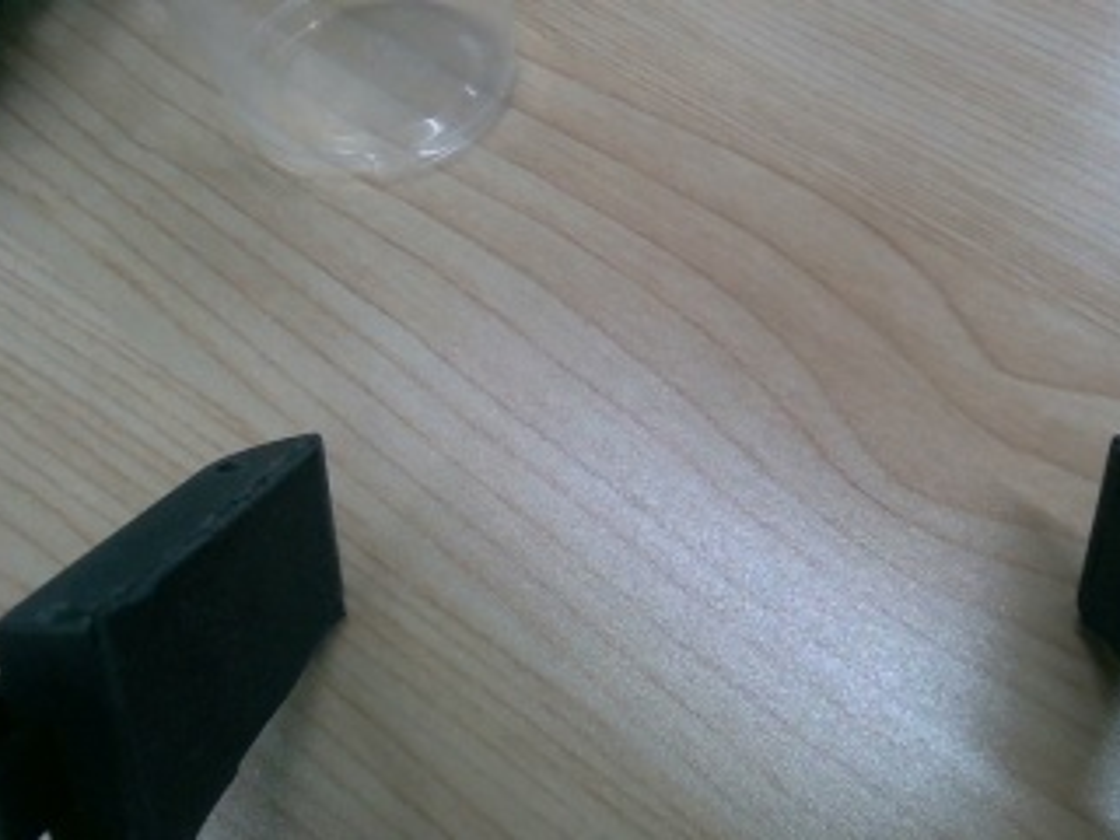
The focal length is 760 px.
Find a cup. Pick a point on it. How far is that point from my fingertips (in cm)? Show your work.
Where the fingertips would meet: pixel (698, 478), depth ≈ 11.2 cm
Cup: pixel (365, 82), depth ≈ 13.7 cm
Ahead = object depth − fingertip depth = 13.7 − 11.2 = 2.5 cm
Right of the fingertips ≈ -5.8 cm
Down from the fingertips ≈ -7.0 cm
Straight-line distance = √(ahead² + right² + down²) = √(2.5² + (-5.8)² + (-7.0)²) = 9.4 cm
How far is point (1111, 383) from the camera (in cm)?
11.2
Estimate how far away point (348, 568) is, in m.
0.100
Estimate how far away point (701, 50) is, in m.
0.141
